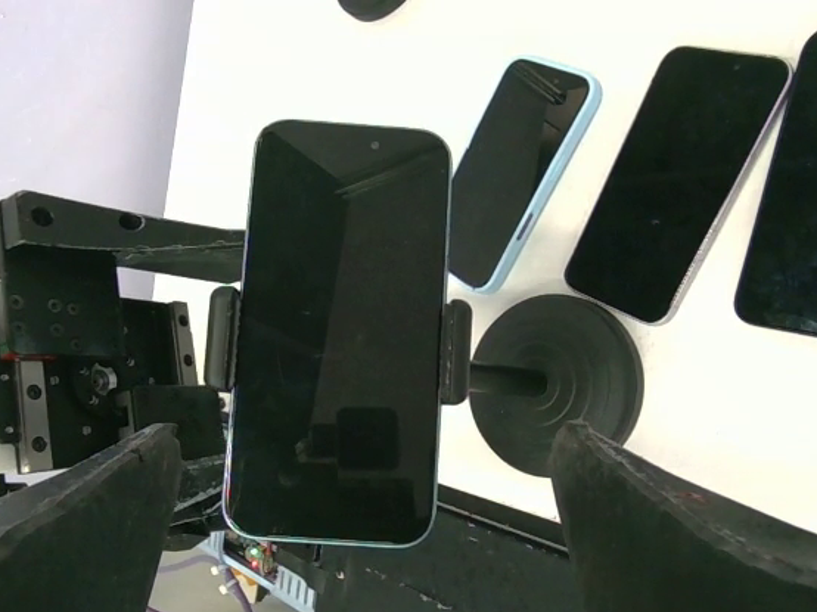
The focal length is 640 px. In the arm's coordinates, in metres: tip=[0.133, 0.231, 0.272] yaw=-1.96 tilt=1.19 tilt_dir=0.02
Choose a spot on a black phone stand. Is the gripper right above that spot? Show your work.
Black phone stand: at (549, 375)
Spot straight below the gripper: (716, 427)
Offset right in the image: about -0.088 m
Offset up in the image: about 0.033 m
Image right, in the arm's axes = (cos(yaw), sin(yaw)) = (cos(-1.96), sin(-1.96)) = (-0.379, -0.925)
Image up, in the arm's axes = (-sin(yaw), cos(yaw)) = (0.925, -0.379)
Move = offset right * image right + offset up * image up = -0.088 * (-0.379, -0.925) + 0.033 * (0.925, -0.379) = (0.064, 0.069) m
Goal = tip + move = (0.133, 0.231) + (0.064, 0.069) = (0.197, 0.300) m
Length of the move = sqrt(0.064^2 + 0.069^2) = 0.094 m
Lined up (within 0.02 m)? 0.094 >= 0.02, so no
